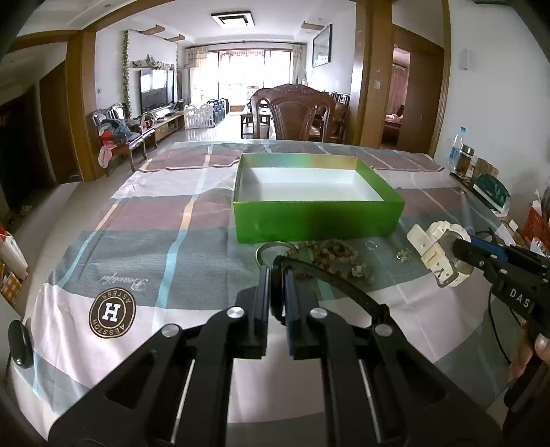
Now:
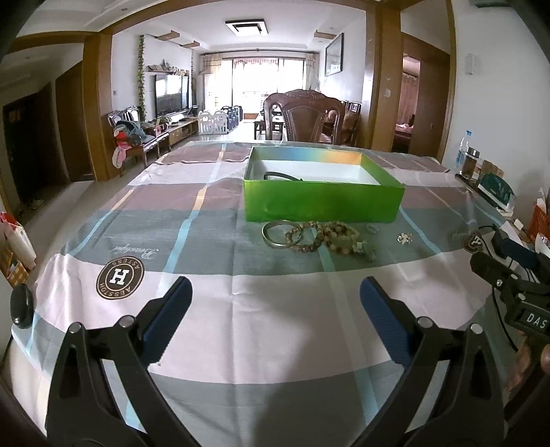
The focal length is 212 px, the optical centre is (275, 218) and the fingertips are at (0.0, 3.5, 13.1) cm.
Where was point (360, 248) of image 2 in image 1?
[360, 272]
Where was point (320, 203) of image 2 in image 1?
[316, 220]
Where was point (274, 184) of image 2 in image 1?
[268, 205]
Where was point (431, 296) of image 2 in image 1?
[429, 318]
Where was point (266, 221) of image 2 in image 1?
[259, 243]
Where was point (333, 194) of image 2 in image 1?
[330, 212]
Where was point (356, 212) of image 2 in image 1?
[354, 228]
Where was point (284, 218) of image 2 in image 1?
[278, 239]
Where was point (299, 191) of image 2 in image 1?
[294, 210]
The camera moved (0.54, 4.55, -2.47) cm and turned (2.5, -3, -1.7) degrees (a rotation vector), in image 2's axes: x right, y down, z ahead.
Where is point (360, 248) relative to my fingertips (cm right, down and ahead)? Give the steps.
Match in image 1: (360, 272)
Lens distortion: too large to triangulate
Estimated depth ≈ 29.0 cm
Right of the camera ≈ 12.5 cm
Down from the camera ≈ 4.4 cm
Offset = (right, down, depth) − fingertips = (12.5, 4.4, 29.0) − (0.0, 3.5, 13.1) = (12.5, 0.9, 15.9) cm
Between the fingers? no
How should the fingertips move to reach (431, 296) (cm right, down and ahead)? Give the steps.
Match in image 1: (429, 318)
Lens distortion: too large to triangulate
Estimated depth ≈ 21.3 cm
Right of the camera ≈ 21.0 cm
Down from the camera ≈ 10.6 cm
Offset = (right, down, depth) − fingertips = (21.0, 10.6, 21.3) − (0.0, 3.5, 13.1) = (21.0, 7.1, 8.2) cm
Between the fingers? no
